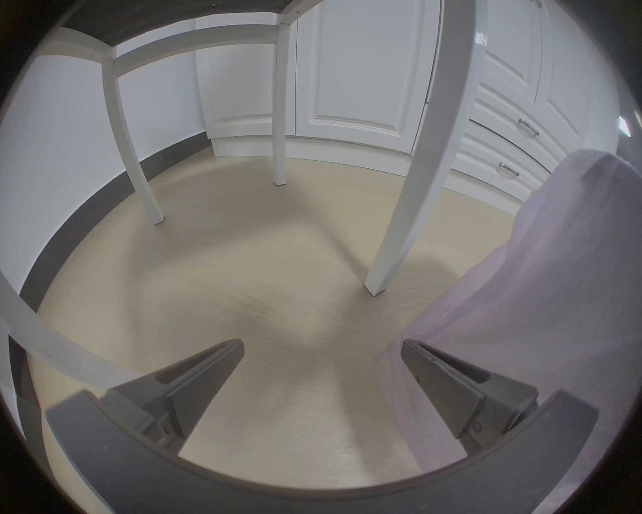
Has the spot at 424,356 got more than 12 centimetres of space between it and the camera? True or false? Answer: false
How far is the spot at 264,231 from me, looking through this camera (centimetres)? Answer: 31.0 centimetres
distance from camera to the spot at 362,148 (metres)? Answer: 0.531 metres
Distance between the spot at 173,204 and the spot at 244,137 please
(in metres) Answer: 0.389 metres
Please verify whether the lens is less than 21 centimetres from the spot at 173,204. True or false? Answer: false
